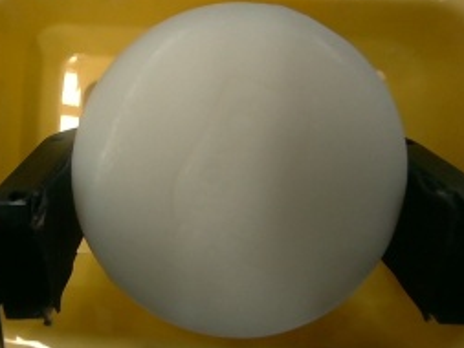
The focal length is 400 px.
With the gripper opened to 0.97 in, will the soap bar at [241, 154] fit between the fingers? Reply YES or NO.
NO

